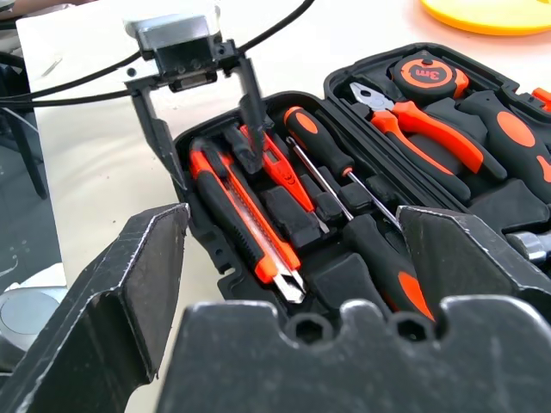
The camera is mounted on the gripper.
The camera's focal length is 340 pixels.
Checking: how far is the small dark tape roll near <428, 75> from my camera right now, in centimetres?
30.5 centimetres from the camera.

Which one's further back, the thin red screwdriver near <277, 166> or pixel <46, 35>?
The farther one is pixel <46, 35>.

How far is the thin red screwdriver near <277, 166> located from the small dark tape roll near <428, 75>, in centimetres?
It's about 16.8 centimetres.

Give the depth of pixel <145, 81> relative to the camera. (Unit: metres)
About 0.215 metres from the camera.

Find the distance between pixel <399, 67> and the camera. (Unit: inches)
12.5 inches, roughly.

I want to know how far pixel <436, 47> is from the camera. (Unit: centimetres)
It's 33.1 centimetres away.

